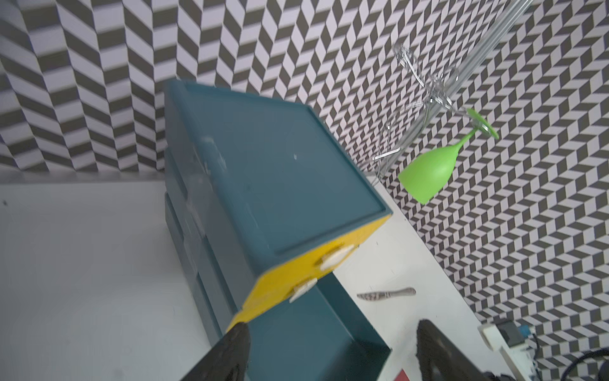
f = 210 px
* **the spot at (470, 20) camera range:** 0.525 m
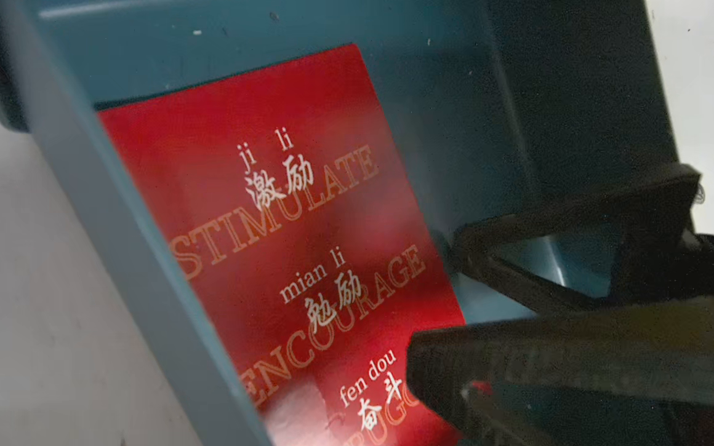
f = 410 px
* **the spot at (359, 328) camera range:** 0.139 m
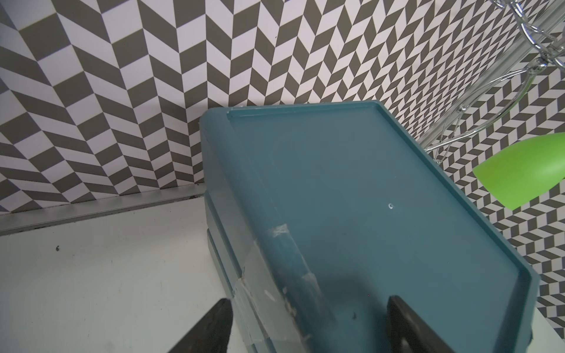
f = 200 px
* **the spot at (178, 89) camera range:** 0.232 m
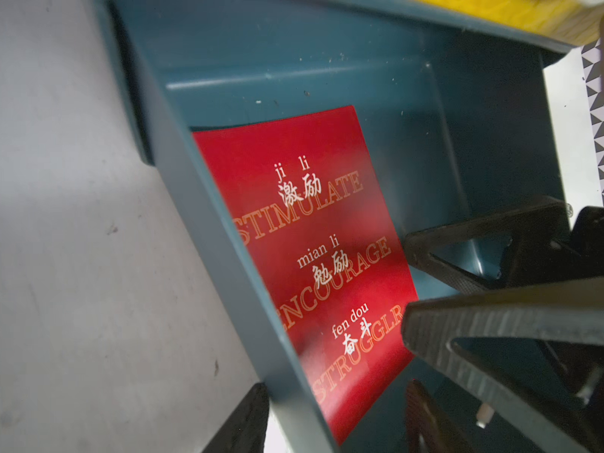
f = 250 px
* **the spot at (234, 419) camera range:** 0.071 m
